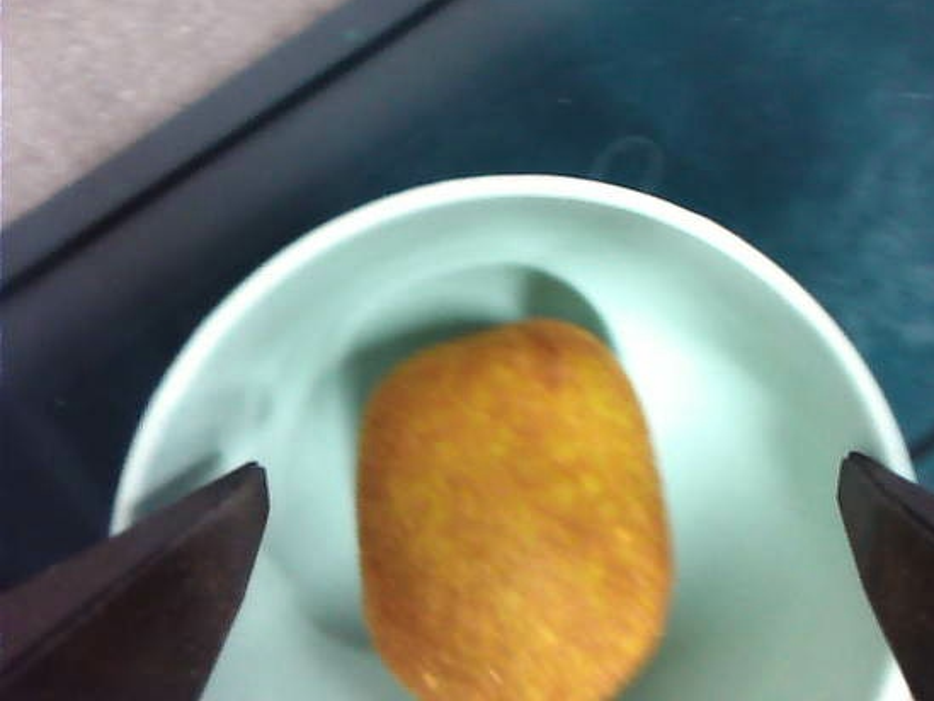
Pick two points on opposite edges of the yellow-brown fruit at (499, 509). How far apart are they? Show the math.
Real span ≈ 5.4 cm
Edge pixels: (358, 509), (664, 509)
Span in pixels = 664 - 358 = 306 px
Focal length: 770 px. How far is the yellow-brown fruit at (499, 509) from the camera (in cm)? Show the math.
Distance from the camera = focal length × real span / span in pixels = 770 × 5.4 / 306 = 13.6 cm
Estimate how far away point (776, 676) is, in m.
0.147
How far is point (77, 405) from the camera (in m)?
0.167
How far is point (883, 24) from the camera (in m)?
0.177
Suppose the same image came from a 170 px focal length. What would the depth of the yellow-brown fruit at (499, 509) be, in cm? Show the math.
Distance from the camera = focal length × real span / span in pixels = 170 × 5.4 / 306 = 3.0 cm
